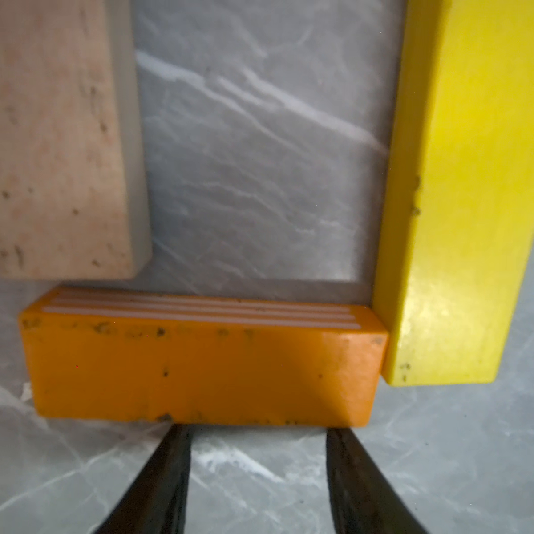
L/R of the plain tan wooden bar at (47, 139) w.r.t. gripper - Left.
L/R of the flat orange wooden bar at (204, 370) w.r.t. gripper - Left.
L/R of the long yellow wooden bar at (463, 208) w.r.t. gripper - Right.
